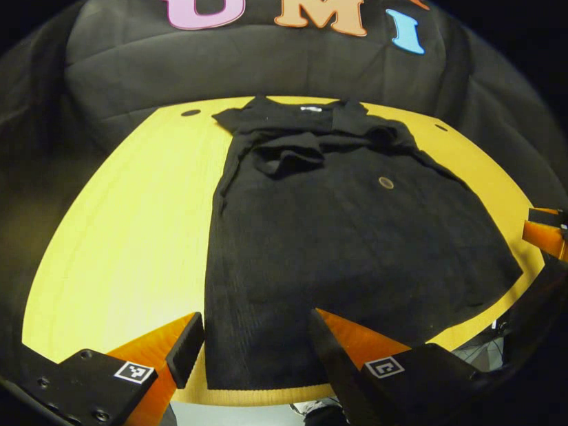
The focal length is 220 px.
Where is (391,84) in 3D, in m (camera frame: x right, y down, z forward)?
(0.423, -0.541, 0.604)

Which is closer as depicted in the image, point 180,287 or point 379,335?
point 379,335

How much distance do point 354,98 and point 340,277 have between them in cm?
78.4

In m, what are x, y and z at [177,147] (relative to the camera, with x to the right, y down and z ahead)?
(-0.180, -0.133, 0.334)

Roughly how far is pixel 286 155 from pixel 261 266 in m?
0.164

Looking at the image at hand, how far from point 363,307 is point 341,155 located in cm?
23.5

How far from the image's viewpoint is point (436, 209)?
0.232m

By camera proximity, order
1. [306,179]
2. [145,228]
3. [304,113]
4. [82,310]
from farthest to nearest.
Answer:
1. [304,113]
2. [306,179]
3. [145,228]
4. [82,310]

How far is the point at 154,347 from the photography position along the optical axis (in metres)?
0.075

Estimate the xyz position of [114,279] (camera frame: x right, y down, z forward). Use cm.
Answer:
(-15.3, 6.8, 14.7)

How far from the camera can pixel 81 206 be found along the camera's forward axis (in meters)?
0.215

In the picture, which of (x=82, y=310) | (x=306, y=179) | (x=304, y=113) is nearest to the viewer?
(x=82, y=310)

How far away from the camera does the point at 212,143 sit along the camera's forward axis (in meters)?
0.340

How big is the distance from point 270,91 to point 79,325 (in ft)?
2.769

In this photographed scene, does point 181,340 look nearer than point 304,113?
Yes

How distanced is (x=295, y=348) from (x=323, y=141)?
295mm

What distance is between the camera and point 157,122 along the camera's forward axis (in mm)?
461

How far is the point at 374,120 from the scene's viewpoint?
317 millimetres

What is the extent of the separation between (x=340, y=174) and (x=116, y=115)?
0.845 m

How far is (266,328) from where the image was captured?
128 millimetres

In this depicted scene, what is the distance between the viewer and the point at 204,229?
7.98 inches

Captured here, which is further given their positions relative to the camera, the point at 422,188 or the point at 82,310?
the point at 422,188

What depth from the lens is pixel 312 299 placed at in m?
0.149
